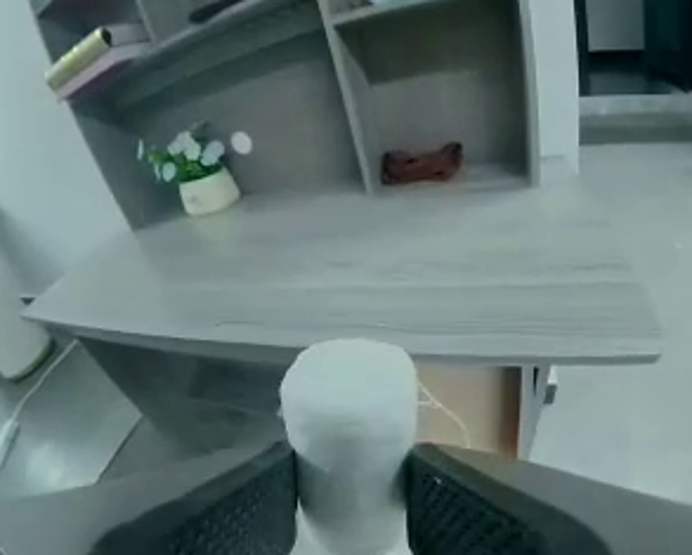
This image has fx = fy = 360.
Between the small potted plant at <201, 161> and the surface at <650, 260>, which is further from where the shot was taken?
the surface at <650, 260>
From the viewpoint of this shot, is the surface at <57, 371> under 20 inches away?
no
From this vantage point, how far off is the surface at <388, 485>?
101 millimetres
